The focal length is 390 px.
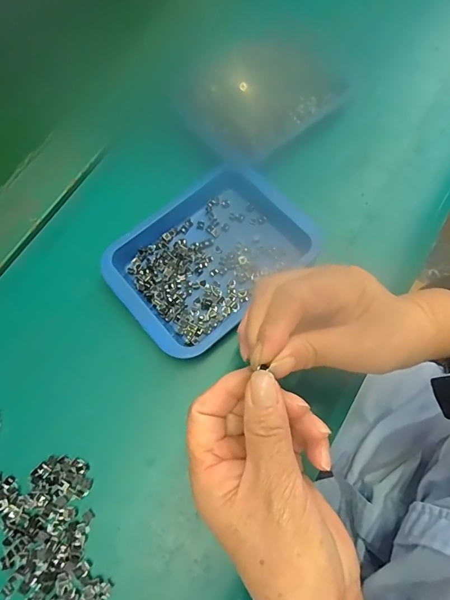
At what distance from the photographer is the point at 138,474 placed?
283mm

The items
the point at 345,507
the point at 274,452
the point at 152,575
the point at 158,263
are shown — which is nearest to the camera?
the point at 274,452

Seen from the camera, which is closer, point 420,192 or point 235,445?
point 235,445

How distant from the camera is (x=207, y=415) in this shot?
0.208 metres

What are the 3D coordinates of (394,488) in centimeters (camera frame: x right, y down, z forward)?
(14.8, 16.5, 34.3)

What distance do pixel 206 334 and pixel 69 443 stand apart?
0.425ft

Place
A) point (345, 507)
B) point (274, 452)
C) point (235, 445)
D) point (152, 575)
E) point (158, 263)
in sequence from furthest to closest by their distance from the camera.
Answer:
point (345, 507), point (158, 263), point (152, 575), point (235, 445), point (274, 452)

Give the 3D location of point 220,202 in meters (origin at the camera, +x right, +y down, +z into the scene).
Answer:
(-0.004, -0.087, 0.354)

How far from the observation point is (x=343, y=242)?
1.139 feet

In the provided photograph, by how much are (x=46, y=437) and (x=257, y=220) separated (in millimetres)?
243

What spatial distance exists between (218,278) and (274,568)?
20.9cm

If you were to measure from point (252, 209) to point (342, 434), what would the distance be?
0.302 m

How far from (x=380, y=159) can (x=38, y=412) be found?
1.220 feet

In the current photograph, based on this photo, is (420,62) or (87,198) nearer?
(87,198)

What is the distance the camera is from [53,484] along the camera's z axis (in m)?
0.279

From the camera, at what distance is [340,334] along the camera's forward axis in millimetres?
219

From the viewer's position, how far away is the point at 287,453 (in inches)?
7.37

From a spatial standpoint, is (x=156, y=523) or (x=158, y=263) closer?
(x=156, y=523)

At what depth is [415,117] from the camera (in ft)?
1.332

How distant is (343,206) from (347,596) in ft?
0.936

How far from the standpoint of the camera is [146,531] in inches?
10.64

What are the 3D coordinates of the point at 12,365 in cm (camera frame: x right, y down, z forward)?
(-17.0, 5.3, 31.5)

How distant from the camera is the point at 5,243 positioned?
34.4cm
